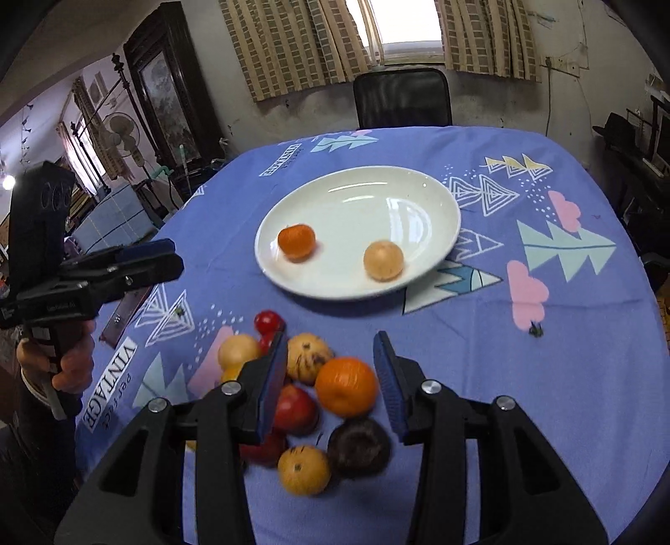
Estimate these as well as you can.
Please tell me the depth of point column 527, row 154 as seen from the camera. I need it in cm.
approximately 35 centimetres
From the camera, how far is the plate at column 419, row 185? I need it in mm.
approximately 334 millimetres
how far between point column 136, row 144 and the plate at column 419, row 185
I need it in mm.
approximately 2284 millimetres
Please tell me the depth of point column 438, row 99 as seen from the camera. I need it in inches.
approximately 33 inches
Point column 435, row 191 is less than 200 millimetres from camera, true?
no
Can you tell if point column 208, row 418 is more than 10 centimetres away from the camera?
no
